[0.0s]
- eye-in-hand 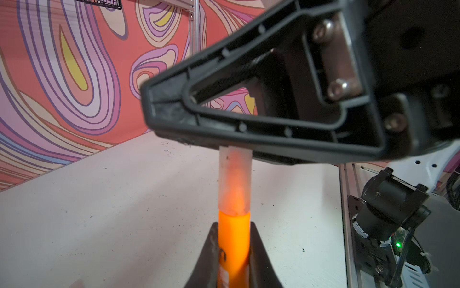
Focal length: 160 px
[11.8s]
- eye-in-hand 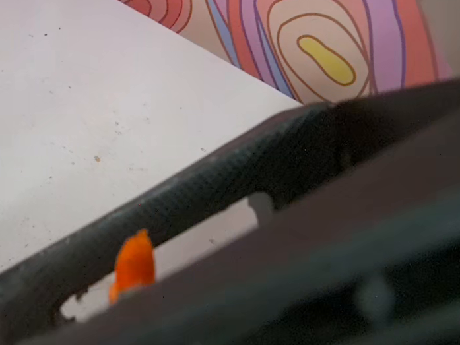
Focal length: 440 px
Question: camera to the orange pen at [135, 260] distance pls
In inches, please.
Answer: ~3.0 inches

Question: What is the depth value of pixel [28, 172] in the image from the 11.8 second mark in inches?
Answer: ~14.8 inches

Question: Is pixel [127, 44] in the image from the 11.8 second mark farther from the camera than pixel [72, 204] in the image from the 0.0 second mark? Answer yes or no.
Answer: Yes

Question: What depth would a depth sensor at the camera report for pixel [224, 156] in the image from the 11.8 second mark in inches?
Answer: ~3.4 inches

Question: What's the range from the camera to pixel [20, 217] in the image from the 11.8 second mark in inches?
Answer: ~13.3 inches

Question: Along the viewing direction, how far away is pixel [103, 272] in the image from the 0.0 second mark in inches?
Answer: ~10.2 inches

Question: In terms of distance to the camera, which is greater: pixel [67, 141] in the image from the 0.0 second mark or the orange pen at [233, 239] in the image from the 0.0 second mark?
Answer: Pixel [67, 141] in the image from the 0.0 second mark

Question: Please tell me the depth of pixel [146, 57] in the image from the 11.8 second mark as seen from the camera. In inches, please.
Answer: ~23.7 inches

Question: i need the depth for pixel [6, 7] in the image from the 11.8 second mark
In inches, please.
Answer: ~22.4 inches

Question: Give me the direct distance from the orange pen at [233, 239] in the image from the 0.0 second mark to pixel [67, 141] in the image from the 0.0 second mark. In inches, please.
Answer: ~25.0 inches

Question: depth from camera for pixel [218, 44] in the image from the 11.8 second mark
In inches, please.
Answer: ~29.4 inches

